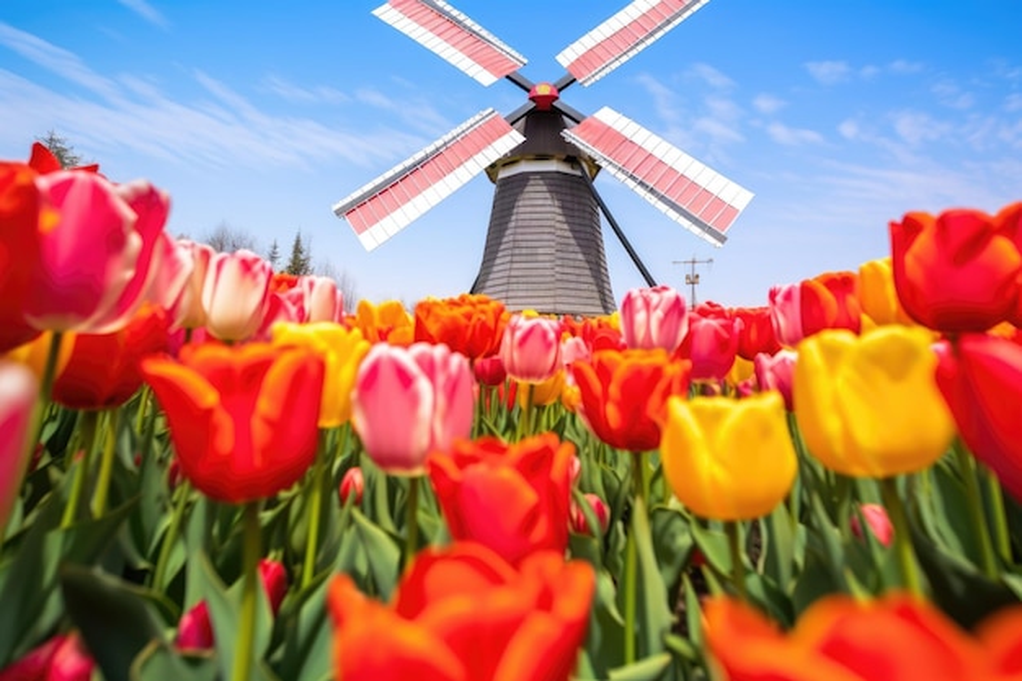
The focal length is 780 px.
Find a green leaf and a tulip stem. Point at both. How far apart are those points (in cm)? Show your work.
Green leaf: at (648, 590), depth: about 50.6 cm
Tulip stem: at (634, 554), depth: about 51.7 cm
Gap in the image plane: about 2.2 cm
Depth gap = 51.7 - 50.6 = 1.1 cm
Total distance = sqrt(gap in the image plane^2 + depth gap^2) = sqrt(2.2^2 + 1.1^2) = 2.5 cm
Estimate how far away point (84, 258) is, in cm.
46.9
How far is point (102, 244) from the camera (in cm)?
47.1
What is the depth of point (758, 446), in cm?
49.0
